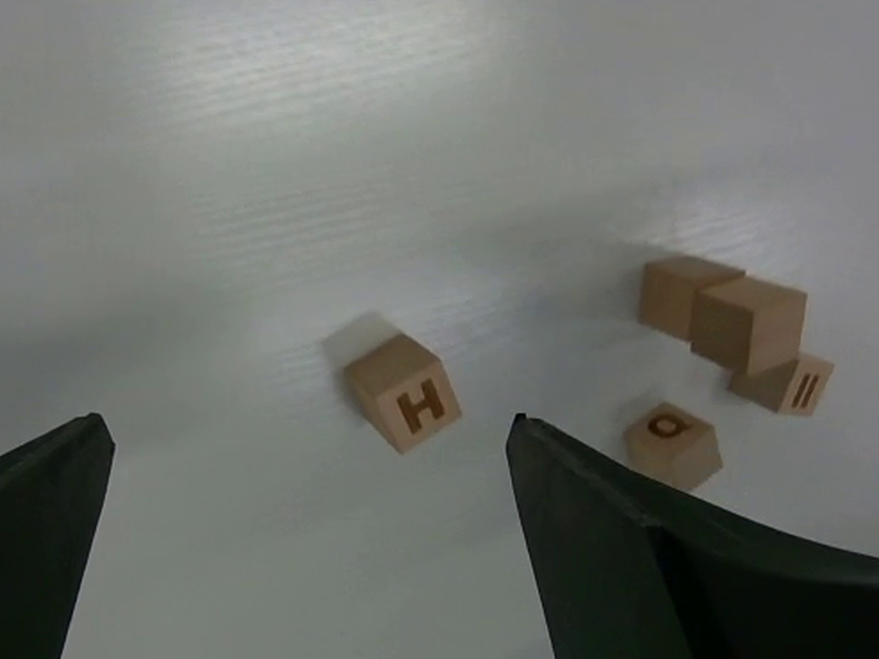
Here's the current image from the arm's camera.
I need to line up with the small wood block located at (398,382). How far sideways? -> 3.0 cm right
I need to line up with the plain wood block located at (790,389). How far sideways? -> 23.4 cm right
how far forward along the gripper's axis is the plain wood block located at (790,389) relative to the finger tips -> about 12.2 cm
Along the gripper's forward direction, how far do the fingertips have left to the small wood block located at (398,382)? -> about 7.4 cm
